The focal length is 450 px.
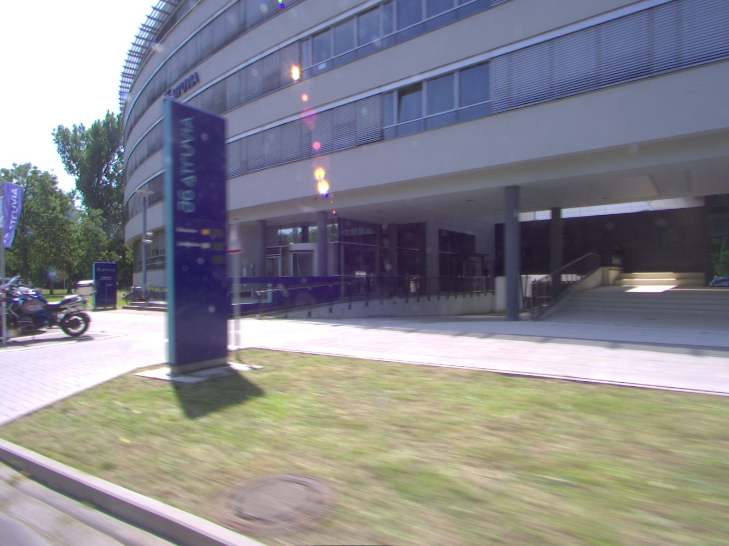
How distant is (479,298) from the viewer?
28878 millimetres

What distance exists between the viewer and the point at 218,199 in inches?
273

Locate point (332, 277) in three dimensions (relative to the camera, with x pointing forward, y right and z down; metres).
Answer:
(19.27, -1.38, 0.18)

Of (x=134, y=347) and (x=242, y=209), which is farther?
(x=242, y=209)

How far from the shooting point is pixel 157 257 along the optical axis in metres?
32.0

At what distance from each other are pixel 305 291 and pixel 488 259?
769 inches

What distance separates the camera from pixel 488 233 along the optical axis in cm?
3360

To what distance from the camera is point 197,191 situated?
21.6 feet

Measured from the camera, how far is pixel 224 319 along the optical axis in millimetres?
6979

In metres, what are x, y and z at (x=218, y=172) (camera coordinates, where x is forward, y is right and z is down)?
(6.93, -2.28, -1.51)

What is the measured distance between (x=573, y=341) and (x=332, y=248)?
46.4 ft

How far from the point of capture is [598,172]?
13213 mm

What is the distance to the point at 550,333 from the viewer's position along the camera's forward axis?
34.0 feet

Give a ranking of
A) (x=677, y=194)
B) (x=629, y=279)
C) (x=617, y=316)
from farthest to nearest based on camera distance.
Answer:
(x=629, y=279)
(x=677, y=194)
(x=617, y=316)

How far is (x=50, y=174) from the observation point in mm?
40922

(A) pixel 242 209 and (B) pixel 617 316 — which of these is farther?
(A) pixel 242 209

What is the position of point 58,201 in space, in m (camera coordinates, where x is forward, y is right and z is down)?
(41.91, -29.31, -6.55)

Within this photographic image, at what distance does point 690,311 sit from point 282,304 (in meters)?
14.0

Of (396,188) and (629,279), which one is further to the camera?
(629,279)

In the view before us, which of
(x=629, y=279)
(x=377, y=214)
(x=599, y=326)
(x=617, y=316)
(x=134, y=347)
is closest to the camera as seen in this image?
(x=134, y=347)

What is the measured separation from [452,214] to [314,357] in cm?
1470

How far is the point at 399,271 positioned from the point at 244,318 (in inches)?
549

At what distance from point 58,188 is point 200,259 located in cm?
4279
